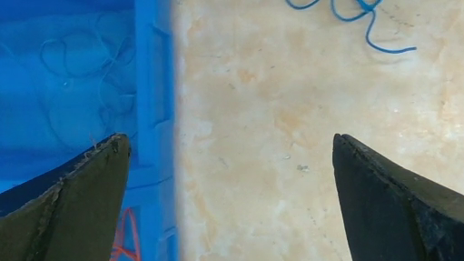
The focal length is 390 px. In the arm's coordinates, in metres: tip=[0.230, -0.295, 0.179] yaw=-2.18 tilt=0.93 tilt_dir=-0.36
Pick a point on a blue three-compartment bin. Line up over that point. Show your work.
Blue three-compartment bin: pixel (5, 39)
Spot straight below the gripper: (298, 124)
Gap right in the image ≈ -0.275 m
Gap up in the image ≈ 0.078 m
Image right, in the arm's axes = (cos(yaw), sin(yaw)) = (cos(-2.18), sin(-2.18)) = (-0.572, -0.820)
Image up, in the arm's axes = (-sin(yaw), cos(yaw)) = (0.820, -0.572)
Move = gap right · image right + gap up · image up = -0.275 · (-0.572, -0.820) + 0.078 · (0.820, -0.572) = (0.221, 0.181) m
Goal = tip + move = (0.230, -0.295) + (0.221, 0.181) = (0.451, -0.114) m
Length of the move = √(0.221² + 0.181²) = 0.286 m
Lined up before moving (within 0.02 m)? 0.286 ≥ 0.02, so no
